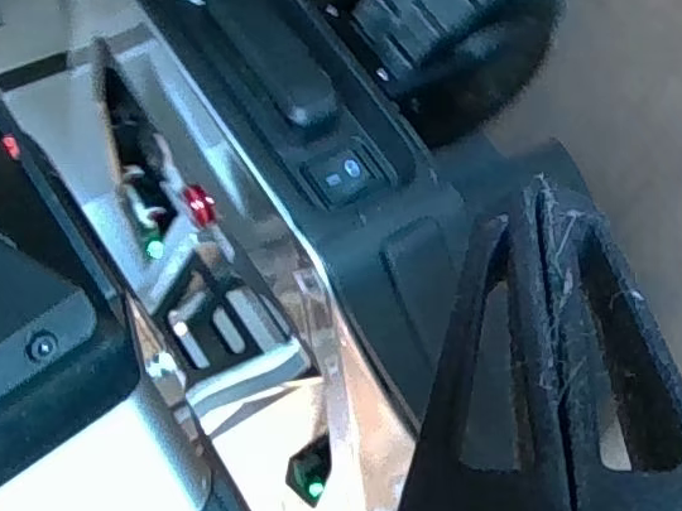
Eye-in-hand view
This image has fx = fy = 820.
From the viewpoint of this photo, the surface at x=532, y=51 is 483 millimetres away.
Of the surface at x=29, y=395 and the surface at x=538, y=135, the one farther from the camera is the surface at x=538, y=135.
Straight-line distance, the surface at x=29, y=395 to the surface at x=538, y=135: 385 millimetres.
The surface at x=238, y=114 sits 407 millimetres from the camera.
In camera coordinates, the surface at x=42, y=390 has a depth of 318 millimetres.
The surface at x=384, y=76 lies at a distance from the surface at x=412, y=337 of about 152 millimetres.
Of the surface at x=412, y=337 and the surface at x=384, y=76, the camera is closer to the surface at x=412, y=337.
